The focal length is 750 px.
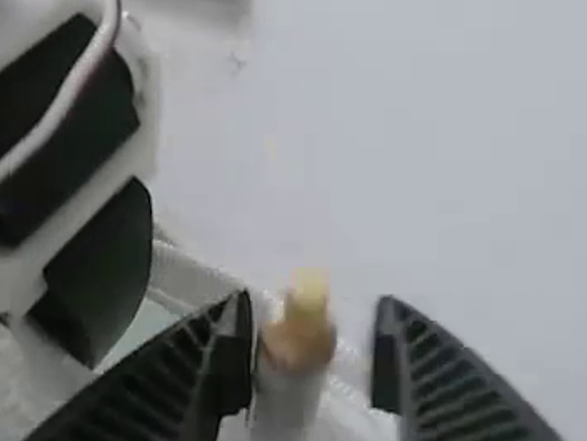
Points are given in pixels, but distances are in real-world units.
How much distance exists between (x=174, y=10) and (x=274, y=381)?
0.585 metres

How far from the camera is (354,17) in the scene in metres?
0.531

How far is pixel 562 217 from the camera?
43.7cm

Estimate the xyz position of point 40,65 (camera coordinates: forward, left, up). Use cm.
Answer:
(11.7, 3.9, 2.4)

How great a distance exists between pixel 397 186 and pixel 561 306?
0.135m

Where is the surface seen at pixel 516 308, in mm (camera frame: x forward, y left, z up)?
(462, -136, -53)

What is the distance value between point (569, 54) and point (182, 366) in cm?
38.2

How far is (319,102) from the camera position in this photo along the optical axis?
22.02 inches

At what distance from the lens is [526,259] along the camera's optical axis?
0.455 m

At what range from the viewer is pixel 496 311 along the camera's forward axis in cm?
47.1

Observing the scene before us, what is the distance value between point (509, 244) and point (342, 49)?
188mm

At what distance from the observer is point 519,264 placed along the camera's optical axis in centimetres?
45.8

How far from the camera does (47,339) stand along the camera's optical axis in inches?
6.22

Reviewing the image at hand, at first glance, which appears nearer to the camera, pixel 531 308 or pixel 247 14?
pixel 531 308

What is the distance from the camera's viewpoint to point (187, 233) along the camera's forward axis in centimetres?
67.0

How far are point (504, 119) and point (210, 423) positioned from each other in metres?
0.385

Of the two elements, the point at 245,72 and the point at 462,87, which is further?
the point at 245,72

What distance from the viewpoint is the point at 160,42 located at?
67.6 centimetres

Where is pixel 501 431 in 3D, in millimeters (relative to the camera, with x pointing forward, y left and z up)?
(94, -25, -26)

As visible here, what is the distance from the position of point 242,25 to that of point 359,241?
0.678 feet

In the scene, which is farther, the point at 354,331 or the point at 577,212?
the point at 354,331
